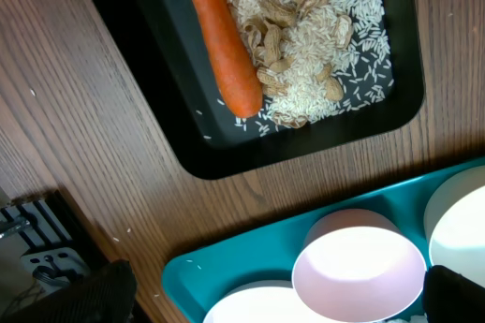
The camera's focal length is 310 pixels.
the move, not forward, that aims the claw at the carrot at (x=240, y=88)? left 0.029 meters, up 0.027 meters
Say how far the tool tip is from the teal tray at (x=251, y=257). 0.246 meters
Tell me the along-axis distance from the gripper's tips to the black tray at (x=168, y=61). 0.180 meters
Side offset from my fingertips to the small pink round bowl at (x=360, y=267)? right 0.086 meters
how far is the carrot in front of gripper along the direction its pointing 0.153 meters
